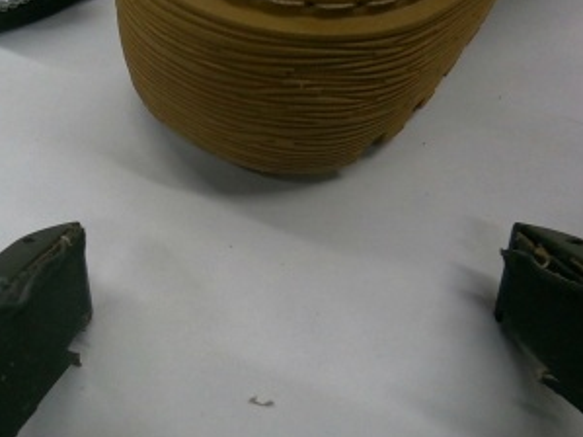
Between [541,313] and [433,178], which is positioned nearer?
[541,313]

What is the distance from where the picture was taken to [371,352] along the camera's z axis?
96 millimetres

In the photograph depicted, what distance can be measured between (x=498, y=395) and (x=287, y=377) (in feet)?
0.146

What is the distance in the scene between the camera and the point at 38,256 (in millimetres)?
68

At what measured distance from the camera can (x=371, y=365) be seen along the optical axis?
9.4 centimetres

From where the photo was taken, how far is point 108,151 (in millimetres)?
117

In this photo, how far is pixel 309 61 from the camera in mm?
80

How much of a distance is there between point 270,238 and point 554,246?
0.059m

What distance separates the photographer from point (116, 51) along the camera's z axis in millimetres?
136

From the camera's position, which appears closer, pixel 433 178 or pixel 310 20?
pixel 310 20

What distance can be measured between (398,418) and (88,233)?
8.4cm

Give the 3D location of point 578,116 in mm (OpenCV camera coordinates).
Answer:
(86, -31, 134)

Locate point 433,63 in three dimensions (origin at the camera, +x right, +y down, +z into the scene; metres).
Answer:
(0.032, -0.036, 0.100)

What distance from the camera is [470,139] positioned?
127 mm

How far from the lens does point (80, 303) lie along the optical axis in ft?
0.252

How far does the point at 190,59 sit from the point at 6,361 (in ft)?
0.207

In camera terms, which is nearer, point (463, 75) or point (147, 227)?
point (147, 227)

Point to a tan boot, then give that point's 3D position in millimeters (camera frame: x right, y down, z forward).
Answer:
(301, 69), at (2, -29, 81)
